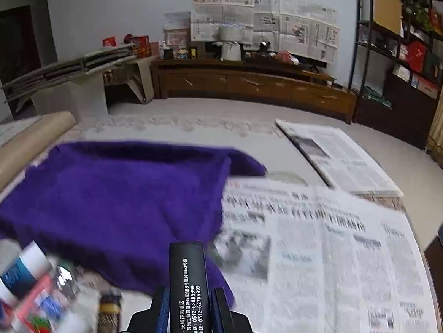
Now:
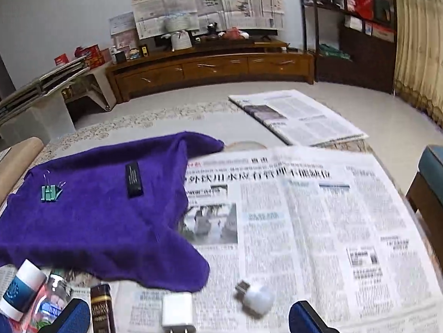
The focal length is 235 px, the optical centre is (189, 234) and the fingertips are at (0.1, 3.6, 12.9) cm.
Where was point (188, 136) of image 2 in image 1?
[234, 154]
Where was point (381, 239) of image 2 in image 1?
[400, 304]
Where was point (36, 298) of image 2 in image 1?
[36, 287]
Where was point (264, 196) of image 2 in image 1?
[300, 235]
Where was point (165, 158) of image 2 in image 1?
[205, 170]
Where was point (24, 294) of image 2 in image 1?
[23, 279]
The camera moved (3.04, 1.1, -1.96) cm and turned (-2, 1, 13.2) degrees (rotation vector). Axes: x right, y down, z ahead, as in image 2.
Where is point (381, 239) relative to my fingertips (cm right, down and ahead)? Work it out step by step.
In image 1: (400, 304)
Lens distortion: too large to triangulate
Depth by eye ≈ 20.8 cm
Right of the camera ≈ 22.5 cm
Down from the camera ≈ 0.6 cm
Offset = (right, down, depth) − fingertips = (22.5, 0.6, 20.8) − (0.1, 3.6, 12.9) = (22.4, -3.0, 7.9) cm
Is that point where the fingertips would close? no
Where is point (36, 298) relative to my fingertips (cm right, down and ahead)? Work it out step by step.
In image 1: (36, 287)
Lens distortion: too large to triangulate
Depth by eye ≈ 23.4 cm
Right of the camera ≈ -18.6 cm
Down from the camera ≈ 7.8 cm
Offset = (right, down, depth) − fingertips = (-18.6, 7.8, 23.4) − (0.1, 3.6, 12.9) = (-18.7, 4.2, 10.5) cm
Is that point where the fingertips would close? no
